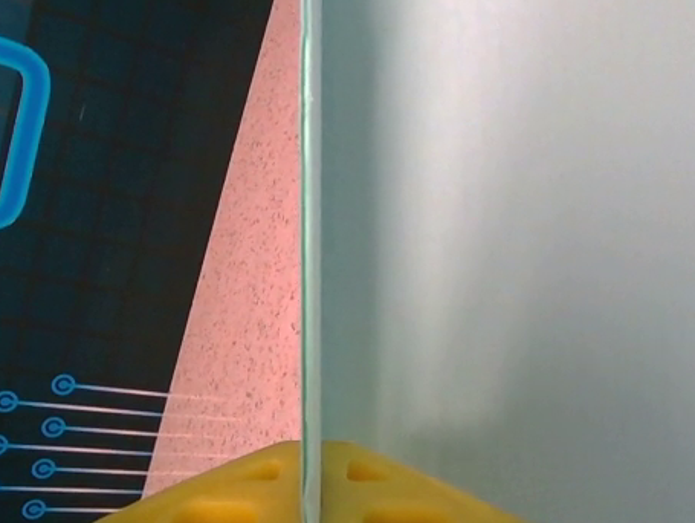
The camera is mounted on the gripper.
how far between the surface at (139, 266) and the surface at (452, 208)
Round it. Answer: That's roughly 39 cm.
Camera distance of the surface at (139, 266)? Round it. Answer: It's about 46 cm away.
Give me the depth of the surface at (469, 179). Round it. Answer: I'd estimate 13 cm.
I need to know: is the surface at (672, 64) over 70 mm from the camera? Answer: yes
